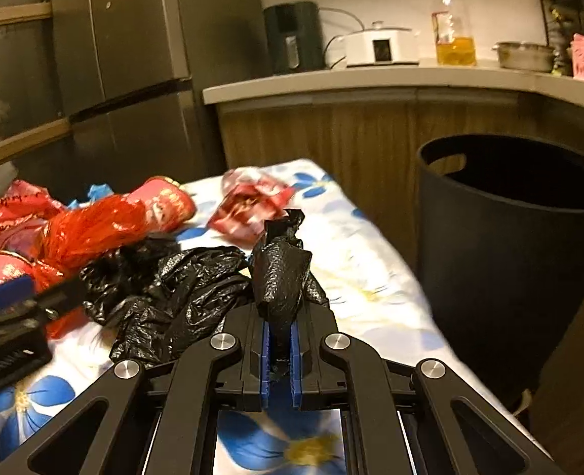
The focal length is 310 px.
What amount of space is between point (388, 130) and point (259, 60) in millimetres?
748

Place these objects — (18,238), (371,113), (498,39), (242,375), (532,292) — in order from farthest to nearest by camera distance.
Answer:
(498,39)
(371,113)
(18,238)
(532,292)
(242,375)

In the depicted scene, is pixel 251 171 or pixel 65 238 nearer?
pixel 65 238

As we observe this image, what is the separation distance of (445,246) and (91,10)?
125.5cm

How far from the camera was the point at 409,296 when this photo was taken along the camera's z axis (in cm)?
23.6

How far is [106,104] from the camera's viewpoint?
0.896 metres

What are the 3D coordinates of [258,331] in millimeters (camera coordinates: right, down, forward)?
(-10, 29, 92)

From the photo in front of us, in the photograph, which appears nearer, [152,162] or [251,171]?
[251,171]

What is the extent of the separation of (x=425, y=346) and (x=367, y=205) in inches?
29.62

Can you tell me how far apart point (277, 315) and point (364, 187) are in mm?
826

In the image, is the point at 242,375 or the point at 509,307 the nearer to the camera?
the point at 242,375

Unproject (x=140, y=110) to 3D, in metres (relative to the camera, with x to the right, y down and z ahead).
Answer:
(-0.492, -0.403, 0.853)

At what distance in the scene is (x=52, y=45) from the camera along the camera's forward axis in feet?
2.962

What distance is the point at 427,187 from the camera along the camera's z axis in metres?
0.239

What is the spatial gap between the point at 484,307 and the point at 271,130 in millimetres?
806

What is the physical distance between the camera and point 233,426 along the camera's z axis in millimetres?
145

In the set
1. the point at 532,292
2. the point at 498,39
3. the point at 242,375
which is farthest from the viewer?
the point at 498,39

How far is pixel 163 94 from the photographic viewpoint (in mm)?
798

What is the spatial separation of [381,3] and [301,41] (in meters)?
0.431

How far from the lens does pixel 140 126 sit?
0.884 metres

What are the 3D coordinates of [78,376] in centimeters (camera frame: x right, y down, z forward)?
(-14.9, 10.5, 16.5)

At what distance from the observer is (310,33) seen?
98.6 cm

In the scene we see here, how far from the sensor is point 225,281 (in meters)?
0.132
